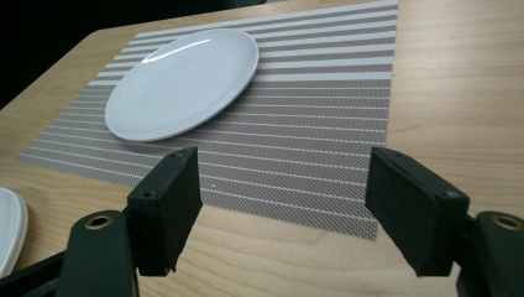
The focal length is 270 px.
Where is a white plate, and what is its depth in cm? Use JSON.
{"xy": [185, 82], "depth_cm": 33.8}
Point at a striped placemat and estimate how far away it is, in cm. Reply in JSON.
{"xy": [284, 145], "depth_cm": 23.4}
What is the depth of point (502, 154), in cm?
17.4
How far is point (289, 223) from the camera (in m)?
0.189
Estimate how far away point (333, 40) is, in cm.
31.0
